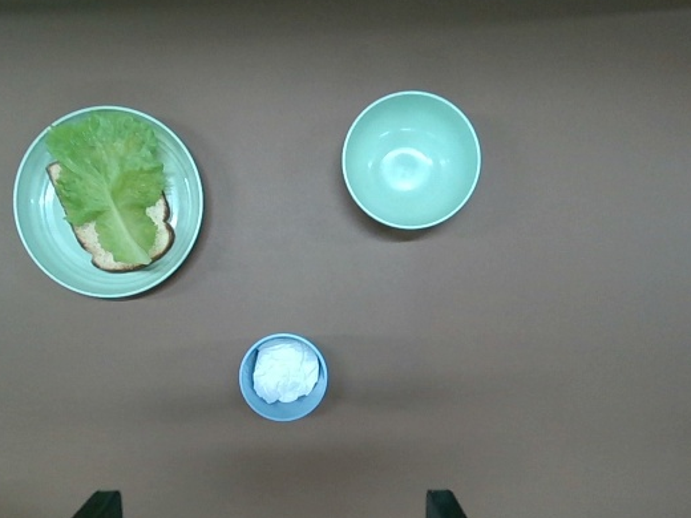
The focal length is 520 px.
What's the 3D distance the green bowl located at (x=412, y=152) to the plate located at (x=45, y=234) (inches)? No need to be exact.
16 inches
Is the lettuce leaf located at (x=105, y=152) small enough across to fit a 6 inches opening?
yes
Set the gripper width for the green bowl located at (x=412, y=152): how wide is it (inches)? No need to be exact.
5 inches
Measure the straight-line distance from the blue cup located at (x=275, y=411) to the lettuce leaf located at (x=105, y=152). [inches] No need to be exact.
13 inches
